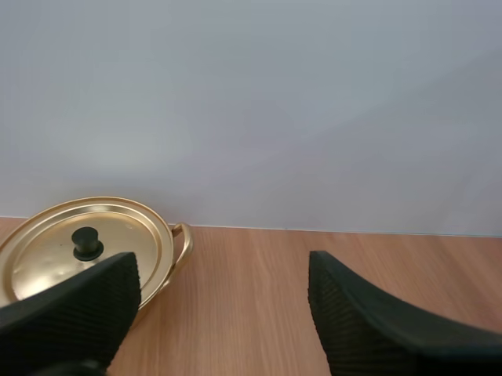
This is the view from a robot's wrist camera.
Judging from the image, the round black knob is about 3 cm long.
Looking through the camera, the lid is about 31 cm away.
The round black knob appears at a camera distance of 31 cm.
